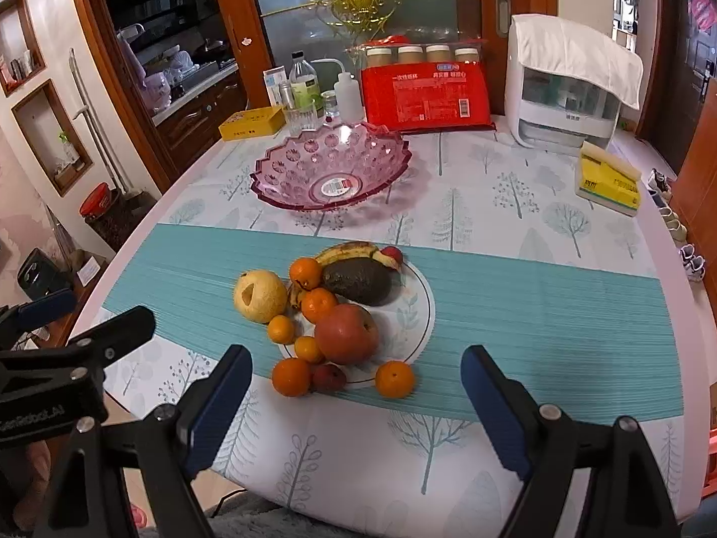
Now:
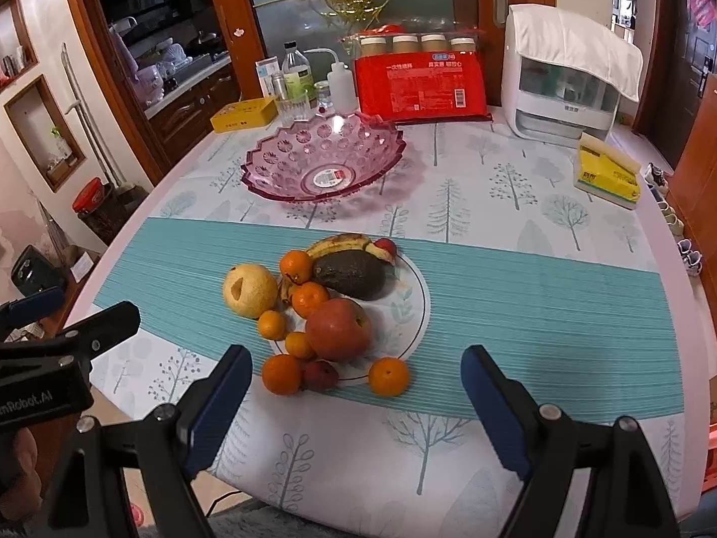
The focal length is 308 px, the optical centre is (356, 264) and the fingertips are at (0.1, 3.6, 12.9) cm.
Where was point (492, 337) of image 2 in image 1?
[495, 342]
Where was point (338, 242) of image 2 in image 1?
[346, 249]
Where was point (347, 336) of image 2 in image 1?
[355, 341]
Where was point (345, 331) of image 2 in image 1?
[353, 336]
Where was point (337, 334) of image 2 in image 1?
[345, 339]
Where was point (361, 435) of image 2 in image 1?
[367, 436]
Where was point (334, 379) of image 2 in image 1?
[342, 382]
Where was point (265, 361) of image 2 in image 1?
[275, 364]
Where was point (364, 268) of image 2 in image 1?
[371, 275]
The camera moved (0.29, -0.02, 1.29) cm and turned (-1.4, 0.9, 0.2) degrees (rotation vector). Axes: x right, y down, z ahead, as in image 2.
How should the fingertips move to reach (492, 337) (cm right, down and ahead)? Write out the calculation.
Match in image 1: (495, 342)
Lens distortion: too large to triangulate
Depth ≈ 31.9 cm
Right of the camera ≈ 15.5 cm
Down from the camera ≈ 8.3 cm
From the fingertips = (right, down, depth) - fingertips = (15.5, 8.3, 31.9) - (0.1, 3.6, 12.9) = (15.4, 4.7, 19.0) cm
Would the fingertips close on that exact spot? no
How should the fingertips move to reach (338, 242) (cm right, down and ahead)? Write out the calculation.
Match in image 1: (346, 249)
Lens distortion: small
Corrected for the turn = (346, 249) rotated by (1.4, -0.9, -0.2) degrees = (341, 241)
Parallax in x = 341 - 338 = 3 px, too small to triangulate
Depth ≈ 38.8 cm
Right of the camera = (x - centre x) * depth / focal length = (338 - 356) * 38.8 / 308 = -2.3 cm
Down from the camera = (y - centre y) * depth / focal length = (242 - 264) * 38.8 / 308 = -2.8 cm
From the fingertips = (right, down, depth) - fingertips = (-2.3, -2.8, 38.8) - (0.1, 3.6, 12.9) = (-2.4, -6.4, 25.9) cm
Would the fingertips close on that exact spot? no
